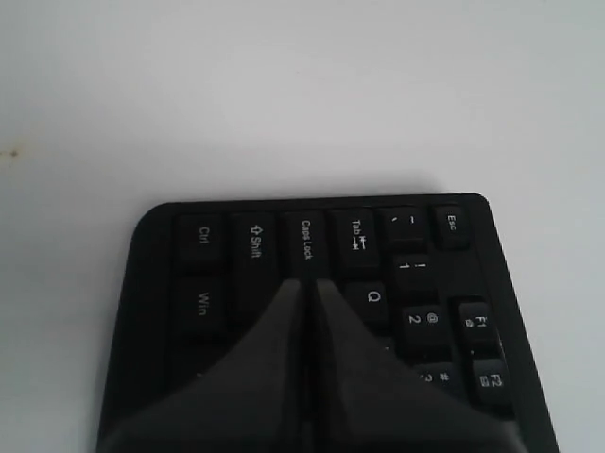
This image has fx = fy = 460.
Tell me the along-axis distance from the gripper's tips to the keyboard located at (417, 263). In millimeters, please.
Approximately 51 mm
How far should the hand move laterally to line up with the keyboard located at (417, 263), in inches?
1.6 in to the right
